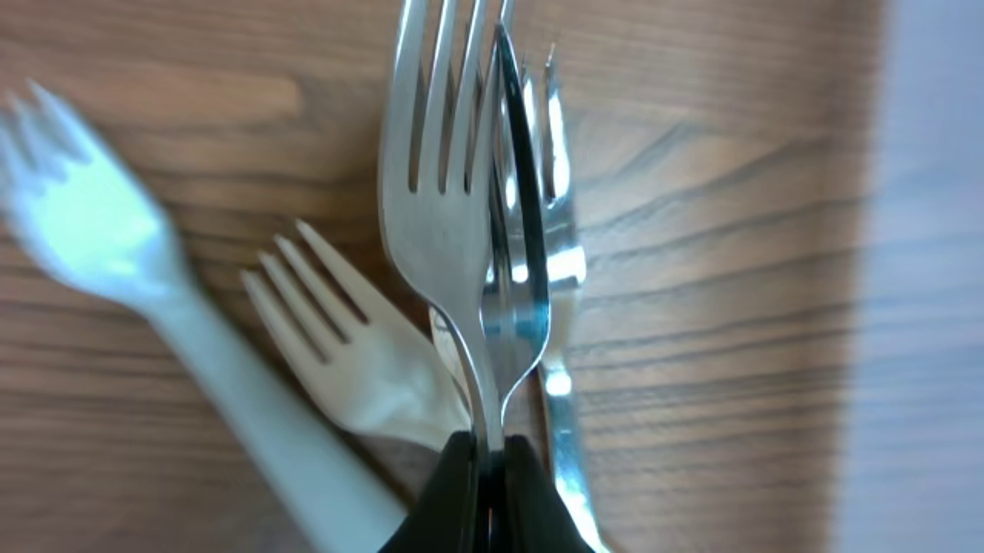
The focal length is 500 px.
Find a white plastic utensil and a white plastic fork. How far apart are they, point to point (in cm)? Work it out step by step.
White plastic utensil: at (89, 225), depth ≈ 11.7 cm
White plastic fork: at (374, 377), depth ≈ 11.6 cm
Difference in the image plane ≈ 7.7 cm
Depth difference = 11.7 - 11.6 = 0.1 cm
Straight-line distance = √(difference in the image plane² + depth difference²) = √(7.7² + 0.1²) = 7.7 cm
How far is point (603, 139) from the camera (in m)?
0.134
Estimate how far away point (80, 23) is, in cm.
12.2
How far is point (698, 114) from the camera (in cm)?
13.6
